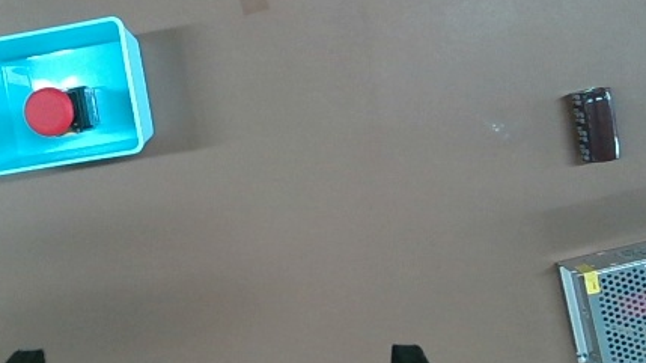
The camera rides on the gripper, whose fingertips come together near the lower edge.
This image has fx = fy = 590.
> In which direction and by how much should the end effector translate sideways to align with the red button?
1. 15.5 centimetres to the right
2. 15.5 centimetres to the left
2
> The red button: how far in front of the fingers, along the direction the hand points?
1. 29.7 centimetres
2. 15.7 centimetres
1
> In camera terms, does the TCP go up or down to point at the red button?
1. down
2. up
2
